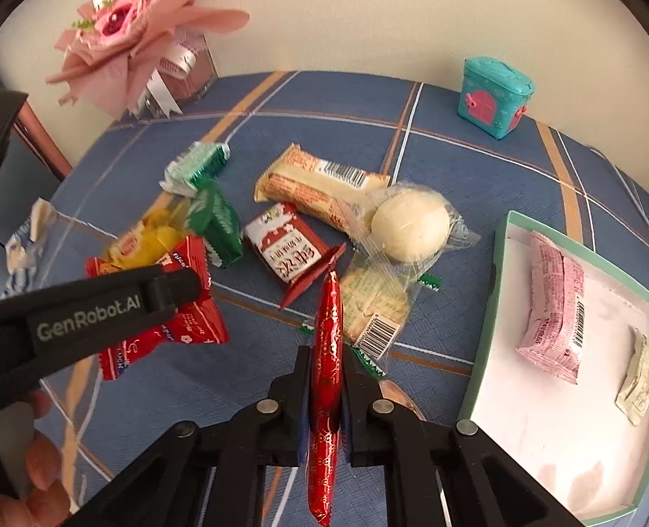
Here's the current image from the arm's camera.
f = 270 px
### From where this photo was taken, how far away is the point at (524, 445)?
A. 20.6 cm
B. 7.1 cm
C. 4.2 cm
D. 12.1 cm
D

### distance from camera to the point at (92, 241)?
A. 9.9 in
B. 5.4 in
A

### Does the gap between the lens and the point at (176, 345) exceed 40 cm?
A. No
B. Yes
A

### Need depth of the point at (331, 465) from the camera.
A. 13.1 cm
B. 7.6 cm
B

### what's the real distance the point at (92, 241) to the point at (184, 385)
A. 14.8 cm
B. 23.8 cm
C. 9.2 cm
B

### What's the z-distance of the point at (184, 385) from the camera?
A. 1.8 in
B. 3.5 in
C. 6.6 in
C

